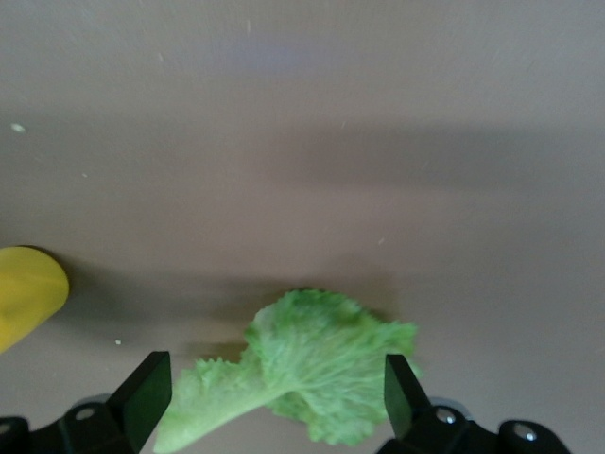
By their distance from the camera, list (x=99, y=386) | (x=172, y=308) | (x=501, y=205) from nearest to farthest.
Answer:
1. (x=501, y=205)
2. (x=172, y=308)
3. (x=99, y=386)

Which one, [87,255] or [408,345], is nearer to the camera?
[87,255]

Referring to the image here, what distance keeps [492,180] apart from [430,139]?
0.142 ft

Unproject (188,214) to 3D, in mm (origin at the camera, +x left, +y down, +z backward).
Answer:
(64, -8, -202)

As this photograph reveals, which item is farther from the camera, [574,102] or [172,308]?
[172,308]

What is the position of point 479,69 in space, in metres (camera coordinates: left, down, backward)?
(-0.085, -0.078, -0.177)

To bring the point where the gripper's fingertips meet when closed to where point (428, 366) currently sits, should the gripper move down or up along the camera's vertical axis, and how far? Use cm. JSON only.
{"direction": "down", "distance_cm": 3.4}

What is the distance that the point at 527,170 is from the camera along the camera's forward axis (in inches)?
7.74

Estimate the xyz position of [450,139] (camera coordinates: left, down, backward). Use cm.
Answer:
(-7.6, -4.6, -18.9)

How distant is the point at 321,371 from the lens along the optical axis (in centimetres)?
22.1

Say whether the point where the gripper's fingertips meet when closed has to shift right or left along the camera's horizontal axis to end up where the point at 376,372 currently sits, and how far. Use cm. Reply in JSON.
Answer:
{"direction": "right", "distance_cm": 5.6}

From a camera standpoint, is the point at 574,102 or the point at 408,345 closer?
the point at 574,102

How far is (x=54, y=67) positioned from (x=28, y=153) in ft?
0.154

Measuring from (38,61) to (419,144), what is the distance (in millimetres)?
190

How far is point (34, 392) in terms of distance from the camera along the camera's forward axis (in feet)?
0.817

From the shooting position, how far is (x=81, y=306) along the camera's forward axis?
223 millimetres

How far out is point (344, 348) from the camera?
0.220m

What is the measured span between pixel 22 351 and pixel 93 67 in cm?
18.8

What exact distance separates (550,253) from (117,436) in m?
0.233

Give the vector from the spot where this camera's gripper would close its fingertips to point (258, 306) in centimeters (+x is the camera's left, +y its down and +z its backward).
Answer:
(1.8, -1.1, -6.2)

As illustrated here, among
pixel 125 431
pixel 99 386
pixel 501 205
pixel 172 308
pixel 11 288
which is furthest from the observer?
pixel 99 386

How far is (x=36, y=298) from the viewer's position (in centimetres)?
18.9

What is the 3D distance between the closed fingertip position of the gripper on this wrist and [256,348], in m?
0.054

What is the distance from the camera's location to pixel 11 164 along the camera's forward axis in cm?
18.9

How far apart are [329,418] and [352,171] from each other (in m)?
0.161

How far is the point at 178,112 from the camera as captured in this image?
0.182 meters

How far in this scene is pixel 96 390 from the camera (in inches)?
9.82
